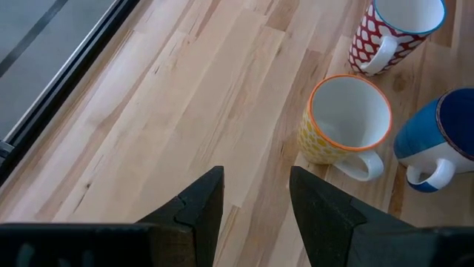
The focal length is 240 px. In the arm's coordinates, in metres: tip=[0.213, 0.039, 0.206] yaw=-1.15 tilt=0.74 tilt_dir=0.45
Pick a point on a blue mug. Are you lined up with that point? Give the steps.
Blue mug: pixel (437, 137)
Where the gripper would land if lowered vertically: (252, 215)
Gap right in the picture ~ 0.193 m
Gap up in the picture ~ 0.069 m
Picture right, in the arm's axes = (cos(yaw), sin(yaw)) = (cos(-1.15), sin(-1.15)) = (0.408, -0.913)
Picture up, in the arm's axes = (-sin(yaw), cos(yaw)) = (0.913, 0.408)
Move = gap right * picture right + gap up * picture up = 0.193 * (0.408, -0.913) + 0.069 * (0.913, 0.408) = (0.142, -0.148) m
Goal = tip + move = (0.213, 0.039) + (0.142, -0.148) = (0.355, -0.109) m
Length of the move = sqrt(0.142**2 + (-0.148)**2) = 0.205 m
Lined up (within 0.02 m)? 0.205 >= 0.02, so no
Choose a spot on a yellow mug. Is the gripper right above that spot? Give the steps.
Yellow mug: pixel (346, 118)
Where the gripper would land if lowered vertically: (252, 215)
Gap right in the picture ~ 0.123 m
Gap up in the picture ~ 0.115 m
Picture right, in the arm's axes = (cos(yaw), sin(yaw)) = (cos(-1.15), sin(-1.15)) = (0.408, -0.913)
Picture up, in the arm's axes = (-sin(yaw), cos(yaw)) = (0.913, 0.408)
Move = gap right * picture right + gap up * picture up = 0.123 * (0.408, -0.913) + 0.115 * (0.913, 0.408) = (0.155, -0.065) m
Goal = tip + move = (0.213, 0.039) + (0.155, -0.065) = (0.368, -0.026) m
Length of the move = sqrt(0.155**2 + (-0.065)**2) = 0.168 m
Lined up (within 0.02 m)? 0.168 >= 0.02, so no
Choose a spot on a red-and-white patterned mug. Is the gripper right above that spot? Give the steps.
Red-and-white patterned mug: pixel (391, 31)
Where the gripper would land if lowered vertically: (252, 215)
Gap right in the picture ~ 0.167 m
Gap up in the picture ~ 0.196 m
Picture right, in the arm's axes = (cos(yaw), sin(yaw)) = (cos(-1.15), sin(-1.15)) = (0.408, -0.913)
Picture up, in the arm's axes = (-sin(yaw), cos(yaw)) = (0.913, 0.408)
Move = gap right * picture right + gap up * picture up = 0.167 * (0.408, -0.913) + 0.196 * (0.913, 0.408) = (0.247, -0.073) m
Goal = tip + move = (0.213, 0.039) + (0.247, -0.073) = (0.460, -0.034) m
Length of the move = sqrt(0.247**2 + (-0.073)**2) = 0.258 m
Lined up (within 0.02 m)? 0.258 >= 0.02, so no
